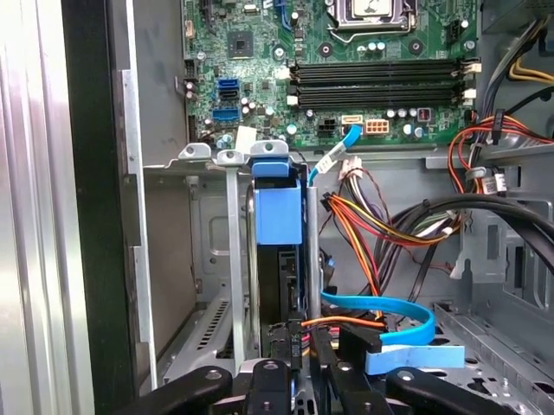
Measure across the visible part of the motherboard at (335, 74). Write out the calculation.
Actual size ~ 23.9 cm
Edge pixels: (184, 74), (474, 74)
Apparent size = 474 - 184 = 290 px
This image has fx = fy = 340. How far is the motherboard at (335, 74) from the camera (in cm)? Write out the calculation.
Distance from the camera = focal length * actual size / apparent size = 340 * 23.9 / 290 = 28.0 cm
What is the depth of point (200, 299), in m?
0.323
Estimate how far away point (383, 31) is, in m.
0.285
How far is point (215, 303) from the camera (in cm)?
30.0
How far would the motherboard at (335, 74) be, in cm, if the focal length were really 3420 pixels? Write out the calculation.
Distance from the camera = focal length * actual size / apparent size = 3420 * 23.9 / 290 = 281.9 cm
